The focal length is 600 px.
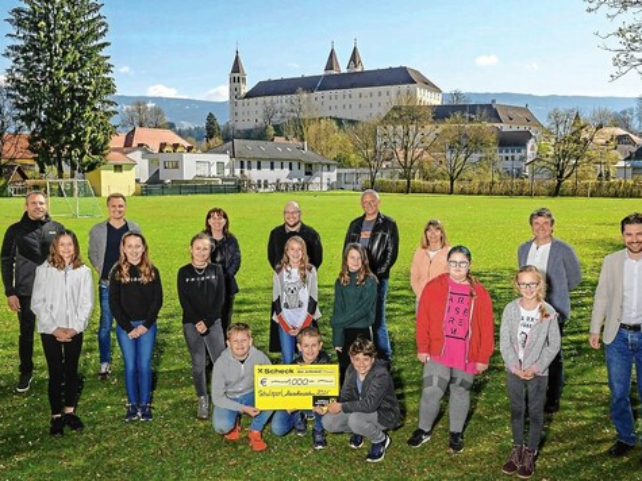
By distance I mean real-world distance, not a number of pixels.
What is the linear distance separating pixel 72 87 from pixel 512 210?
3517 centimetres

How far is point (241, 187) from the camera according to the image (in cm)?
7257

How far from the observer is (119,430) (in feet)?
18.0

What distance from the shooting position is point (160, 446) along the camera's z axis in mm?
5171

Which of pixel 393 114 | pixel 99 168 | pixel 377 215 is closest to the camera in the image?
pixel 377 215

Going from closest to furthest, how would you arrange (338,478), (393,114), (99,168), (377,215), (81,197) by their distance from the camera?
(338,478) → (377,215) → (81,197) → (99,168) → (393,114)

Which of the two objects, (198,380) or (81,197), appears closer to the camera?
(198,380)

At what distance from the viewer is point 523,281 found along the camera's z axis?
473 cm

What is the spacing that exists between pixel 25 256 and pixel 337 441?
12.1 ft

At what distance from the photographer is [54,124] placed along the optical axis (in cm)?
4722

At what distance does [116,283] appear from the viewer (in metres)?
5.47

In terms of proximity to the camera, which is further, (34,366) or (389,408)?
(34,366)

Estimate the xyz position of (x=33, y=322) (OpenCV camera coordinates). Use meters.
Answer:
(-3.13, 0.89, 6.41)

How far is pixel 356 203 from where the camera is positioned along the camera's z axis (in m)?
46.0

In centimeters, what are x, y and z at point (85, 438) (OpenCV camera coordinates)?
(-211, 177, 531)

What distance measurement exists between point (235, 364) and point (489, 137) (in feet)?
241

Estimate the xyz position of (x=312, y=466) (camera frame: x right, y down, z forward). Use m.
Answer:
(-0.07, 1.83, 4.86)

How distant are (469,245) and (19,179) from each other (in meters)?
57.5

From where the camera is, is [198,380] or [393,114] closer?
[198,380]

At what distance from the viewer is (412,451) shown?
5190 mm

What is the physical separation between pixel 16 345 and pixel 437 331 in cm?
609

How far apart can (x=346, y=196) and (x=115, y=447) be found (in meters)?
55.3

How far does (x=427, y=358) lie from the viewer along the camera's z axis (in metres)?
5.16
